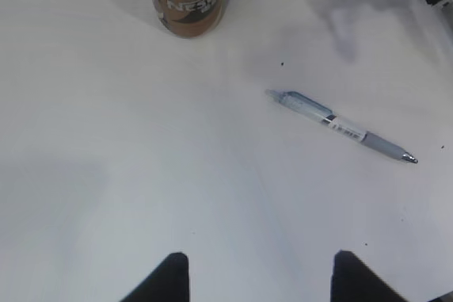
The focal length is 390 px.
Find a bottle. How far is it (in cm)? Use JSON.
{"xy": [188, 19], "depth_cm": 31.0}
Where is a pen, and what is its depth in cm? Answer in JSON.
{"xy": [291, 99], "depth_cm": 35.2}
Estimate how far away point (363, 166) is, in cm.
36.0
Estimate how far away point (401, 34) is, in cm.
36.9
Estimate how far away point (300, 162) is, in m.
0.355
